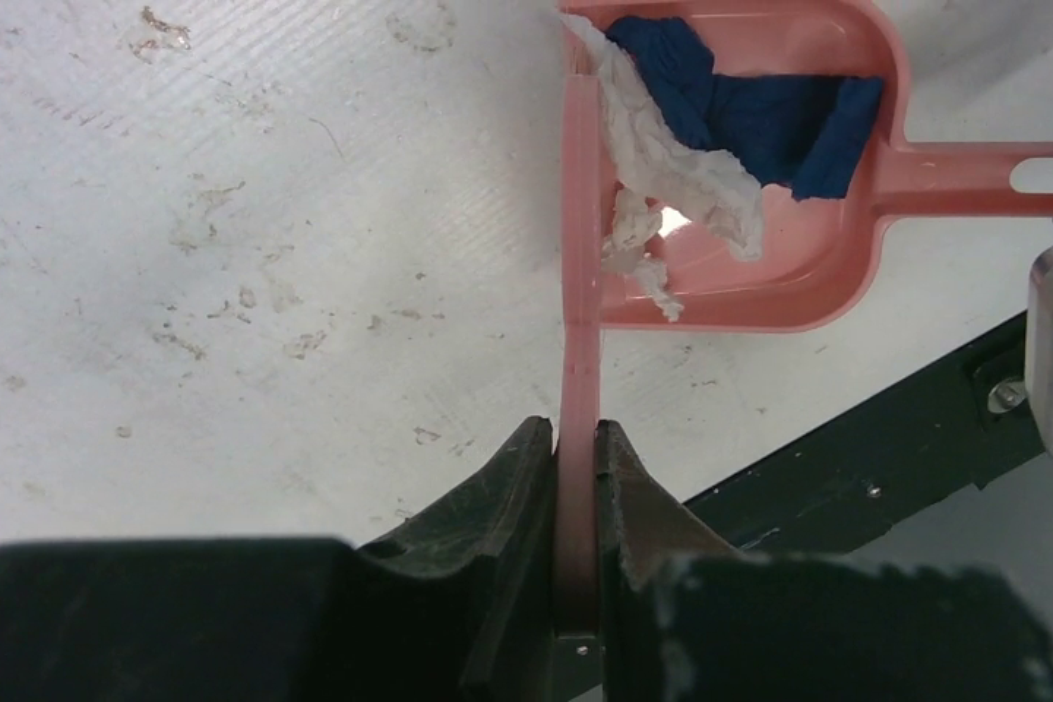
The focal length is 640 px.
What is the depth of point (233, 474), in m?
0.332
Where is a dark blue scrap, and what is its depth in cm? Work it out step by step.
Location: (793, 123)
Opposite edges: (644, 81), (863, 146)
Apparent size = √((863 - 644)² + (146 - 81)²) = 228 px
True size ≈ 8.6 cm
Distance = focal length · true size / apparent size = 640 · 8.6 / 228 = 24.1 cm
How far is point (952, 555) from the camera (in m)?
0.510
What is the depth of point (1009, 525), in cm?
50.3
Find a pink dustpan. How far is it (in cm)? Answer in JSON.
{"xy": [822, 37], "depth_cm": 24.3}
